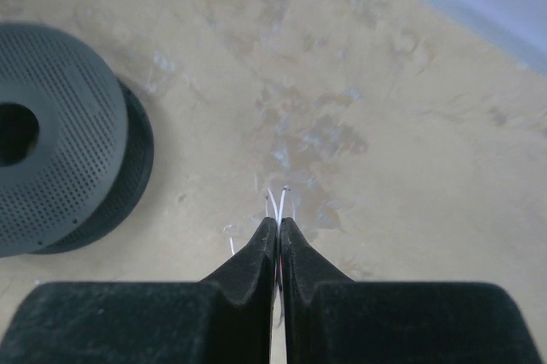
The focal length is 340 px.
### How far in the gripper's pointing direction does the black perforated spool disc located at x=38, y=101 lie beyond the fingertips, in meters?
0.148 meters

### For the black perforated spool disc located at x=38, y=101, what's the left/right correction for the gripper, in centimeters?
Left: 20.1 centimeters

